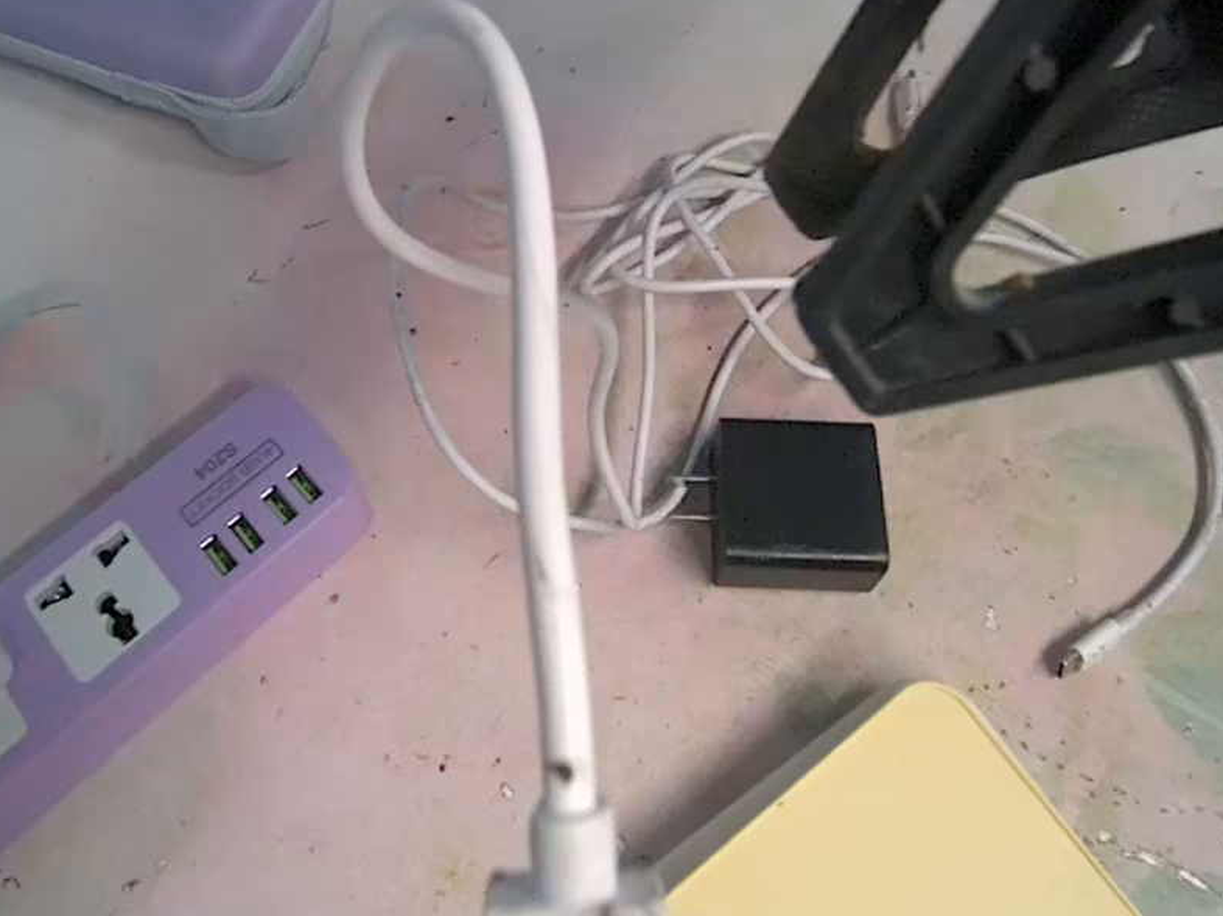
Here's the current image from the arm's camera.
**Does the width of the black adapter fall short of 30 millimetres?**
No

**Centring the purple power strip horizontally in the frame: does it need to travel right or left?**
right

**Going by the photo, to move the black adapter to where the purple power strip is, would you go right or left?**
left

